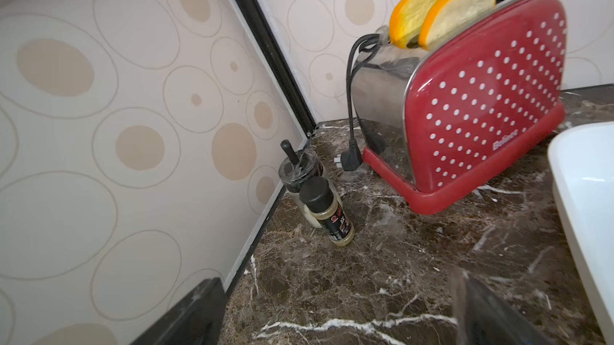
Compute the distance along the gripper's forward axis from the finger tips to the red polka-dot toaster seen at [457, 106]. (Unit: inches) Approximately 7.7 in.
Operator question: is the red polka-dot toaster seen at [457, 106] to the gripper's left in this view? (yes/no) No.
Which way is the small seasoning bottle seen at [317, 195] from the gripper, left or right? Left, judging by the image.
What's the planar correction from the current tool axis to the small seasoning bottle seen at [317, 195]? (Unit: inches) Go 1.1 in left and 3.6 in down.
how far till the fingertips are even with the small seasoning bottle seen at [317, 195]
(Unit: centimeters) 18.2 cm from the fingertips.
